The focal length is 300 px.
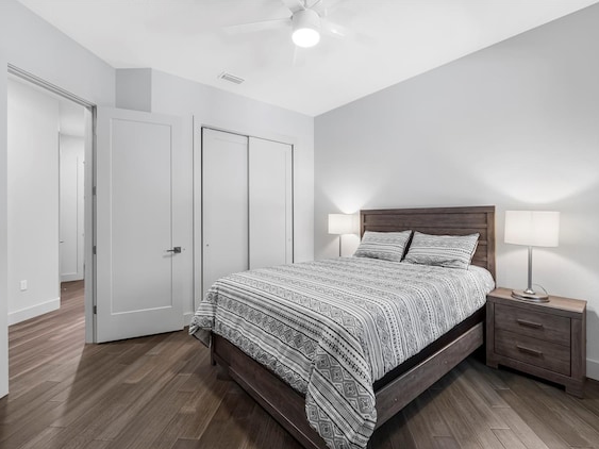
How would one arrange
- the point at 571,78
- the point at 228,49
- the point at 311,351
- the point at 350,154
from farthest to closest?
1. the point at 350,154
2. the point at 228,49
3. the point at 571,78
4. the point at 311,351

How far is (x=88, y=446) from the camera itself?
5.46 ft

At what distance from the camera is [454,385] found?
2173 mm

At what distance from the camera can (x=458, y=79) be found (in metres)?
3.03

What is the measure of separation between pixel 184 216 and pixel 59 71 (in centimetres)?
164

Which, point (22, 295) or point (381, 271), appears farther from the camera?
point (22, 295)

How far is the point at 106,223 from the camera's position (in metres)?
3.06

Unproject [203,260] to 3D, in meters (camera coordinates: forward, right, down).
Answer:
(3.74, -1.16, 0.44)

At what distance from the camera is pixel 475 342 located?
7.83 feet

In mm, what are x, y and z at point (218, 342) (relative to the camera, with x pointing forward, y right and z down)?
(2399, -630, 926)

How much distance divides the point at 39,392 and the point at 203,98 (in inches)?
124

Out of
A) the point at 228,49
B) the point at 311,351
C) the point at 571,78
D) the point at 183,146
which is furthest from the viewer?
the point at 183,146

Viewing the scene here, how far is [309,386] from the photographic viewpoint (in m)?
1.44

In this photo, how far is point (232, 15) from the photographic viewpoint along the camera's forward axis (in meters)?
2.44

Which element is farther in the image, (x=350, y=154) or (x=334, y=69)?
(x=350, y=154)

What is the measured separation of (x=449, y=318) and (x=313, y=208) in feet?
10.1

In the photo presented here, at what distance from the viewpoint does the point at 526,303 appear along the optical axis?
2.20m

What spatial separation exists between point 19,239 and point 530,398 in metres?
5.49

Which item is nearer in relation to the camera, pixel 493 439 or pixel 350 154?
pixel 493 439

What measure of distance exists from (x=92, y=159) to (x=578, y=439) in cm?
431

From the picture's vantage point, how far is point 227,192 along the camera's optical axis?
394 centimetres

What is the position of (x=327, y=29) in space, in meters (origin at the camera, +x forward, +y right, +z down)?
(2.34, 0.22, -1.52)

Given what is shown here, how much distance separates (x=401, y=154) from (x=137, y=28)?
9.51 feet
